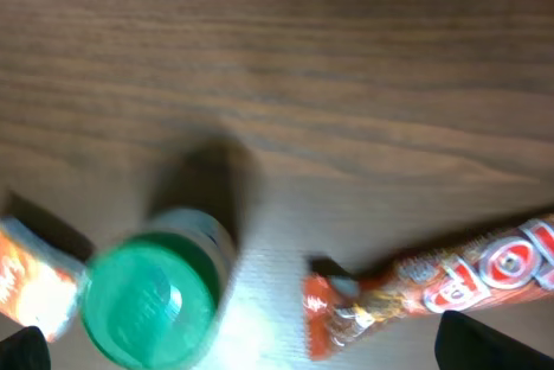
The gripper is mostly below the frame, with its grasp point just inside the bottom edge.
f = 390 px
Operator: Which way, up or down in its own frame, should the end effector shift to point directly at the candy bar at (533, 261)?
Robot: Down.
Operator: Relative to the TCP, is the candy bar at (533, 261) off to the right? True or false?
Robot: True.
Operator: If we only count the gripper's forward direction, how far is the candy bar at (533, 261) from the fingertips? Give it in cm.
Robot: Approx. 10.7 cm.
